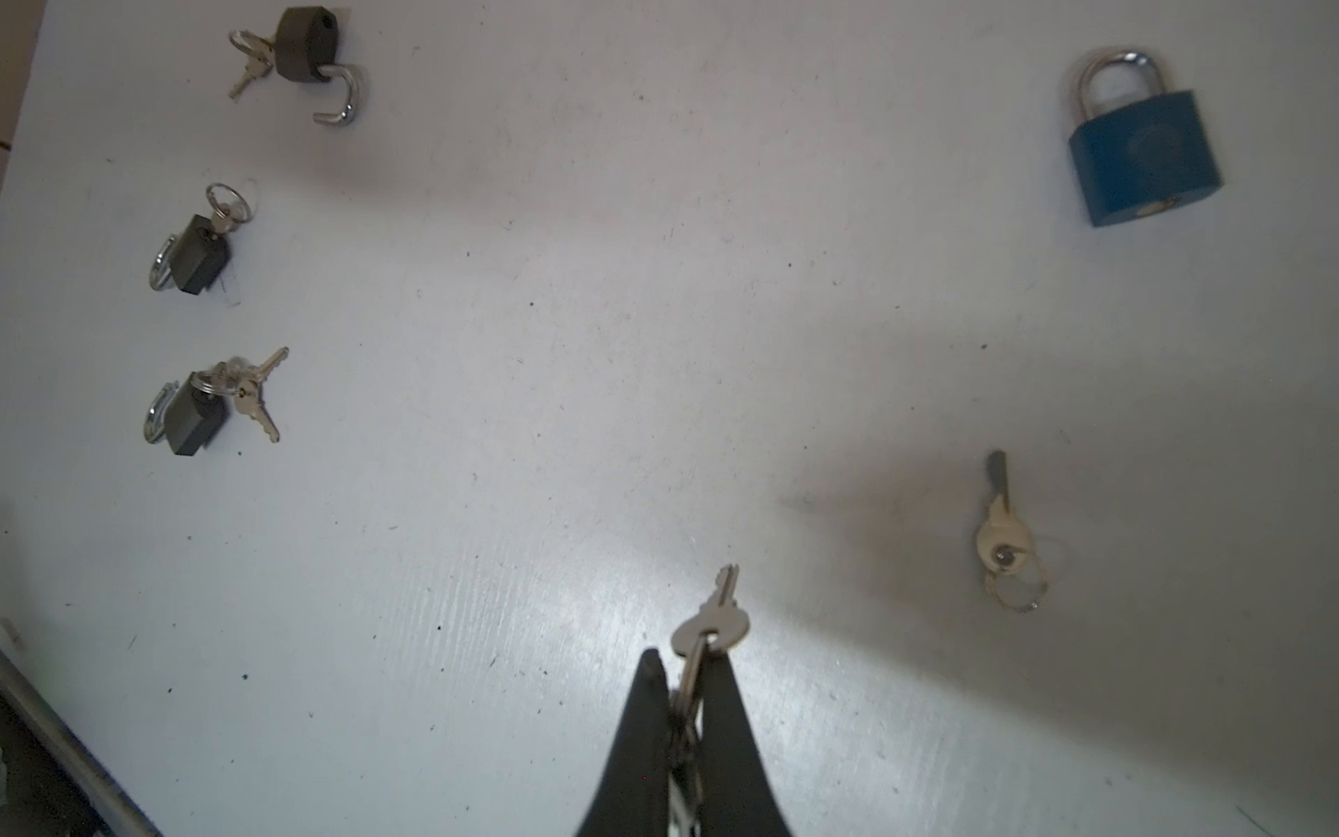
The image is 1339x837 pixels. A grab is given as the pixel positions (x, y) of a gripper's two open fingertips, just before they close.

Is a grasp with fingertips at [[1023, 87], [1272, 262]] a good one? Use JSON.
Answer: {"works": true}

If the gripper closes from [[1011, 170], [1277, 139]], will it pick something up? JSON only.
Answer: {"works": true}

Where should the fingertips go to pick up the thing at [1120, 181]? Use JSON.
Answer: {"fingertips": [[1031, 197], [1252, 134]]}

